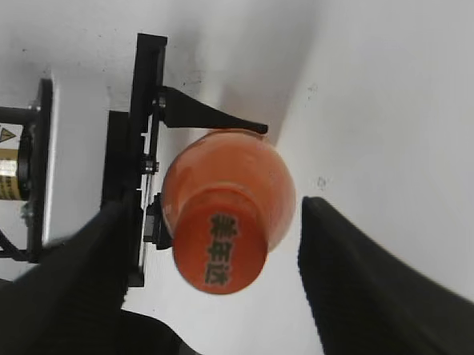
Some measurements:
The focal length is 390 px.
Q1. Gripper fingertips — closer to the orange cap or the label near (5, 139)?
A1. The orange cap

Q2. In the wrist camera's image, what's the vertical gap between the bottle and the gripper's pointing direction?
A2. Up by 0.014 m

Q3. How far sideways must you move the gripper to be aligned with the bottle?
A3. Right by 0.003 m

